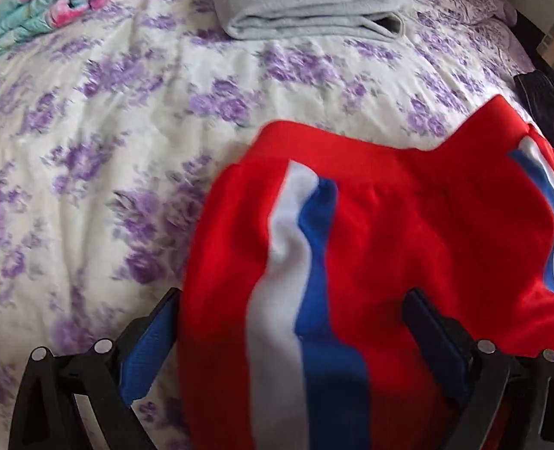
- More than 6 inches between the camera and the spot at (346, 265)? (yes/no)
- No.
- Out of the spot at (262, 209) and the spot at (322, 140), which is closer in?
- The spot at (262, 209).
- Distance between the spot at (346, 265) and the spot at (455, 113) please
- 8.1 inches.
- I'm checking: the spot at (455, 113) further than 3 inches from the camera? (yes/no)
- Yes.
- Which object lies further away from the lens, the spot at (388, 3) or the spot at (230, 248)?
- The spot at (388, 3).
